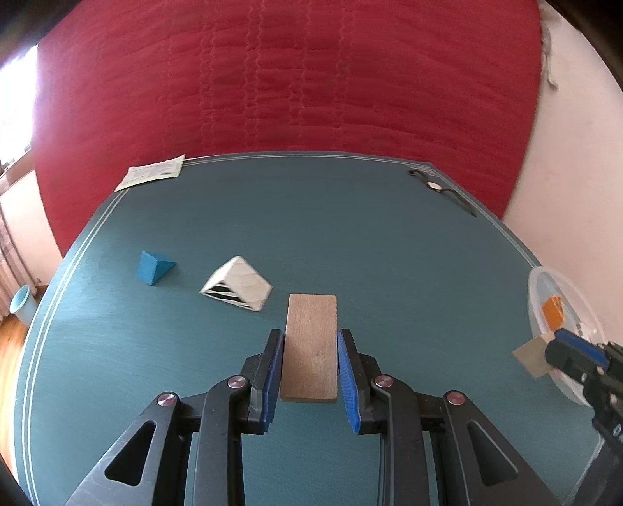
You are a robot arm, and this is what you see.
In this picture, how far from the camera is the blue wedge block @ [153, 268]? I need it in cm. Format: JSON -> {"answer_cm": 19.5}
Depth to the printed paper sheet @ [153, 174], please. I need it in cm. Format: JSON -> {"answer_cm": 36.9}
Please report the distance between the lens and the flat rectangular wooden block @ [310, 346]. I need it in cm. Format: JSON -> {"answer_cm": 11.7}
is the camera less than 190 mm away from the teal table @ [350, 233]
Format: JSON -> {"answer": false}
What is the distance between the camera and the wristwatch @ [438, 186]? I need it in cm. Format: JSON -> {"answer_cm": 42.8}
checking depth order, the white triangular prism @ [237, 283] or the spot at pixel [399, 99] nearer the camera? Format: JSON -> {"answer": "white triangular prism @ [237, 283]"}
